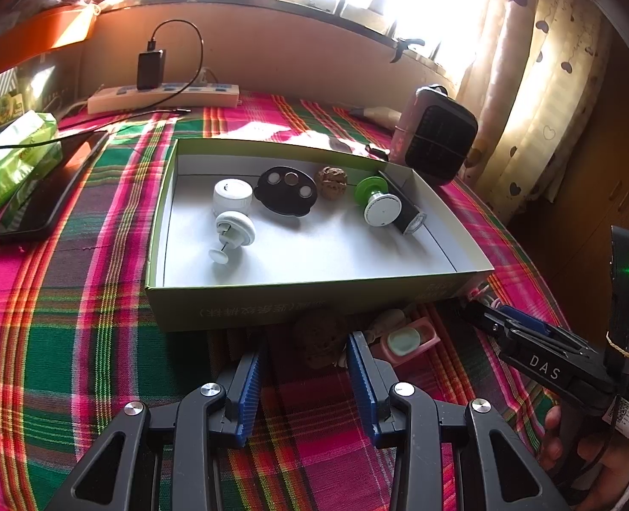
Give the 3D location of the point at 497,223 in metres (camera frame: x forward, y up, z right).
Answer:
(0.389, 0.064, 0.329)

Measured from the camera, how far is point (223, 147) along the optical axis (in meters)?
0.192

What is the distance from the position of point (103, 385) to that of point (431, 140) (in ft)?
1.299

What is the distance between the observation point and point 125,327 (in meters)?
0.103

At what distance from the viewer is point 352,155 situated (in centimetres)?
23.6

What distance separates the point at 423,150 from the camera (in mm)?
311

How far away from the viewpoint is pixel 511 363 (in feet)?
0.360

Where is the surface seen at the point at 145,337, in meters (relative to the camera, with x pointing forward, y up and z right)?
(0.105, -0.039, -0.082)

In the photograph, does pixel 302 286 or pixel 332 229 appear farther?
pixel 332 229

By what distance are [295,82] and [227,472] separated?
2.003 feet

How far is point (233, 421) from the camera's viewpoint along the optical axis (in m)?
0.065

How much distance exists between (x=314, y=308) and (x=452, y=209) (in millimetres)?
292

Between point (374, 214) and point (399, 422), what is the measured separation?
6.70 inches

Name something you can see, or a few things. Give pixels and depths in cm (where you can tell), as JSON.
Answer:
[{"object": "plaid cloth", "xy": [71, 323]}, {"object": "open box", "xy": [306, 310], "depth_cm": 12.8}, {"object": "pink case", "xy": [408, 338], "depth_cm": 12.7}]

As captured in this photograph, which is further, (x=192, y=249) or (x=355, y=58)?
(x=355, y=58)

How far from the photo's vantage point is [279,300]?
0.115 m

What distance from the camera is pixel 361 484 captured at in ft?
0.284

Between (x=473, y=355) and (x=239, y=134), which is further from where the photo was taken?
(x=239, y=134)
